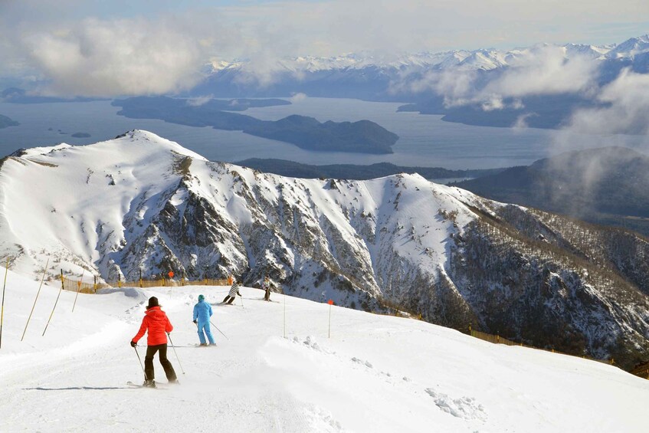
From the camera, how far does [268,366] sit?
1338 centimetres

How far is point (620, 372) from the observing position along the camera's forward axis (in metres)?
34.5

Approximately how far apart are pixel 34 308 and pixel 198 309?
722 cm

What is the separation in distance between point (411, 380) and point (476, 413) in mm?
2595

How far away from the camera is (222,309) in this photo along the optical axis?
2673 cm

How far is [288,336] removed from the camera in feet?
64.2

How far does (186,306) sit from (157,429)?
1828cm

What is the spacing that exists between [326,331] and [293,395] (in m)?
12.7

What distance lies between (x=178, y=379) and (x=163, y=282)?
1042 inches

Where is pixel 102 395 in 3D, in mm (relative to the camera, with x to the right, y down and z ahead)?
(-5357, 4304, 11016)

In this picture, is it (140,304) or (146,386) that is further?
(140,304)

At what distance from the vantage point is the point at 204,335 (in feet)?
59.7

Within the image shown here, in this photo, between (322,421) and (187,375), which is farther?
(187,375)

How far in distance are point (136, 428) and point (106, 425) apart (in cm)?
65

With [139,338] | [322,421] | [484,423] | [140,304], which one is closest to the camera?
[322,421]

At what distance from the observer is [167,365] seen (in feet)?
39.4

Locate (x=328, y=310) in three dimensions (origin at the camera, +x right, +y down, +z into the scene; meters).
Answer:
(0.26, 6.40, 31.02)

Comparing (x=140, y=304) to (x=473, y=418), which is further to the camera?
(x=140, y=304)

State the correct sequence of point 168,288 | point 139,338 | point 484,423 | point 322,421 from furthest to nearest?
point 168,288 → point 484,423 → point 139,338 → point 322,421

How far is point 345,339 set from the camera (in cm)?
2228

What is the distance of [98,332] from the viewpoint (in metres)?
18.5

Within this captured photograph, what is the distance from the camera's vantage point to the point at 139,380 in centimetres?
1239

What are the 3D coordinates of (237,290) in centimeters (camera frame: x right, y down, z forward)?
(-536, 455, 2828)
